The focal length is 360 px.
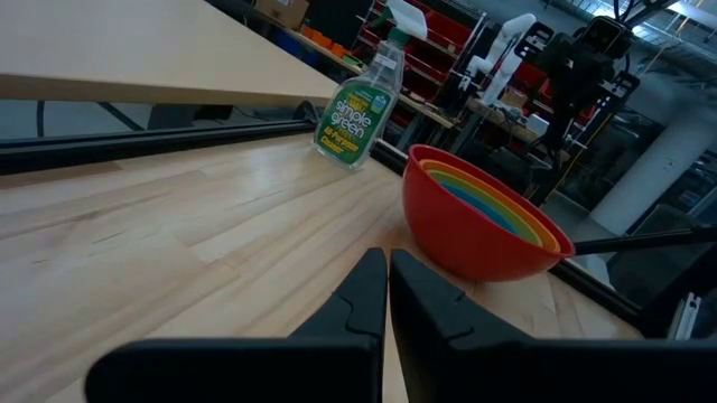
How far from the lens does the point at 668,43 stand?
13.056 ft

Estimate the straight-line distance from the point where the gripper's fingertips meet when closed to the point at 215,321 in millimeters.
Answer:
208

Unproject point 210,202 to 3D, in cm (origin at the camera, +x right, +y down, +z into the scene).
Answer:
(-16.0, -0.4, 38.3)

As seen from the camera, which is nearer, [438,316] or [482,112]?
[438,316]

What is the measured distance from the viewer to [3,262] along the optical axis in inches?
9.16

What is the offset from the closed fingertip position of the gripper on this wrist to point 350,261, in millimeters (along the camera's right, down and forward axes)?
(-23, 44, 303)

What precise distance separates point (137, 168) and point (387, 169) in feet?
1.559

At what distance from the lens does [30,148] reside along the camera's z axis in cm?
30.0

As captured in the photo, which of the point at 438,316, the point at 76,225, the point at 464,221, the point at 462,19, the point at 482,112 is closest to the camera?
the point at 438,316

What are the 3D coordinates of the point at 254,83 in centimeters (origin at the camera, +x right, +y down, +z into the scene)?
(-20.0, -22.9, 67.7)

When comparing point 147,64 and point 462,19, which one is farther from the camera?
point 462,19

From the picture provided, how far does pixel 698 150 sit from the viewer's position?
4.208 m

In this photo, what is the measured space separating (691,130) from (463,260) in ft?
17.878

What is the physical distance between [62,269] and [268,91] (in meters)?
0.504

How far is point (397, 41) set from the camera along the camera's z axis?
0.575m

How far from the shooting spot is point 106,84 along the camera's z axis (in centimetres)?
40.9

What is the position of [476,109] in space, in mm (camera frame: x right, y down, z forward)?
(813, -682, 2557)

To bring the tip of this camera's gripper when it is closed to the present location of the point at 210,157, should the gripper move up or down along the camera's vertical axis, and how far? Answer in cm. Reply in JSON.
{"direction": "up", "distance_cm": 8.1}

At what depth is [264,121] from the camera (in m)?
0.628

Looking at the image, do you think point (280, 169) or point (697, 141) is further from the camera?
point (697, 141)

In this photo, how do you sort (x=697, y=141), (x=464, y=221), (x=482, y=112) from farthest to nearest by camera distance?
(x=697, y=141) > (x=482, y=112) > (x=464, y=221)

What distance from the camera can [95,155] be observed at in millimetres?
347

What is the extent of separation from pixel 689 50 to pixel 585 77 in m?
5.128

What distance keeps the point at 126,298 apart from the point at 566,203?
5752 millimetres

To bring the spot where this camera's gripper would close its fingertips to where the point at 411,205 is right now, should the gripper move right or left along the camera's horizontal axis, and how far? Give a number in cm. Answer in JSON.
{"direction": "right", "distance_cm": 5.6}

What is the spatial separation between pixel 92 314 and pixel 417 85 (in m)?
3.578

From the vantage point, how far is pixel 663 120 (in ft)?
14.504
